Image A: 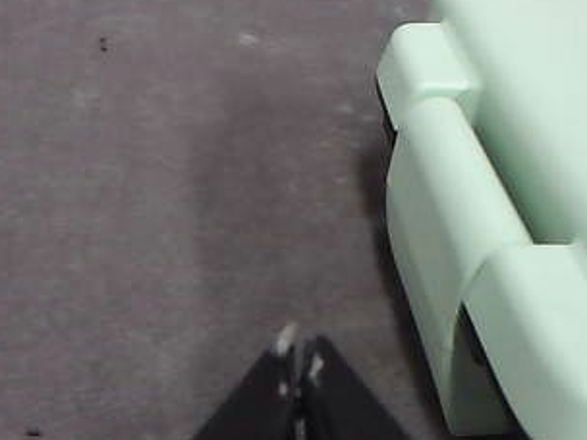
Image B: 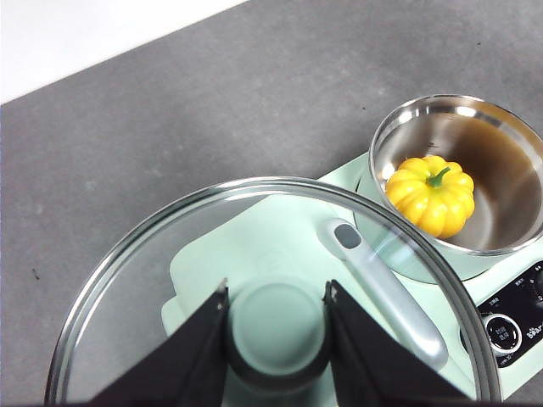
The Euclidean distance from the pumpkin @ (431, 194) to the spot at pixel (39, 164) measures 0.47 metres.
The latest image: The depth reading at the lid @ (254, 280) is 0.11 metres.
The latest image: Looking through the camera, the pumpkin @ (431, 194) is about 0.34 metres away.
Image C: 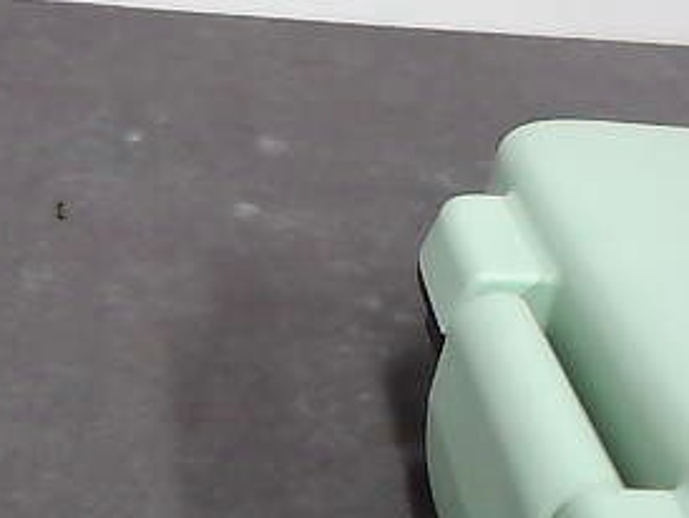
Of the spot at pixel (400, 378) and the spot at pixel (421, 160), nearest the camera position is the spot at pixel (400, 378).
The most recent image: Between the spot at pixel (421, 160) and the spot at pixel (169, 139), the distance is 0.11 metres.
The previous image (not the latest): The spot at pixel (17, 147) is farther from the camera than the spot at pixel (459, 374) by 0.21 metres.
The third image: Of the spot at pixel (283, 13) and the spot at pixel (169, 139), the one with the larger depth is the spot at pixel (283, 13).
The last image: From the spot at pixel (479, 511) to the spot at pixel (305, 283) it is 0.18 metres.
